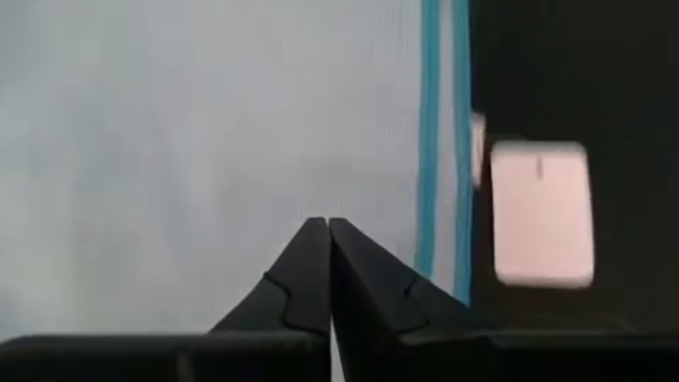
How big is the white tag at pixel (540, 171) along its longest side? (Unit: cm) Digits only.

5.7

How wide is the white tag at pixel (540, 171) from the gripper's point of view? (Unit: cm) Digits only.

3.7

